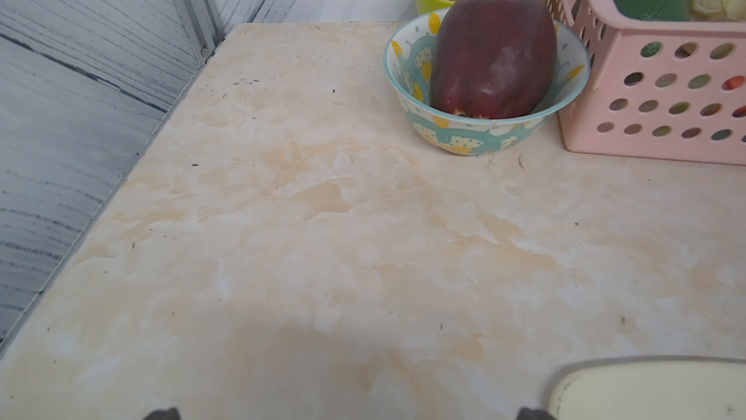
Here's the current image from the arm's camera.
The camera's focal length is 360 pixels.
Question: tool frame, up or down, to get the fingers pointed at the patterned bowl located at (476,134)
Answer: Up

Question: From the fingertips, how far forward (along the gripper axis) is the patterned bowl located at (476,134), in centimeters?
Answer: Around 13.4 centimeters

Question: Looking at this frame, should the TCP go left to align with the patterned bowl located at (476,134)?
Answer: Nope

